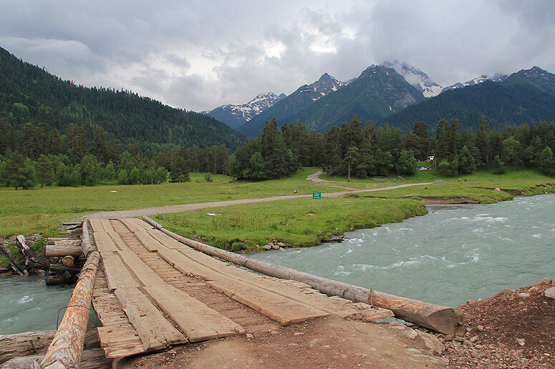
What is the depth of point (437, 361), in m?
5.000
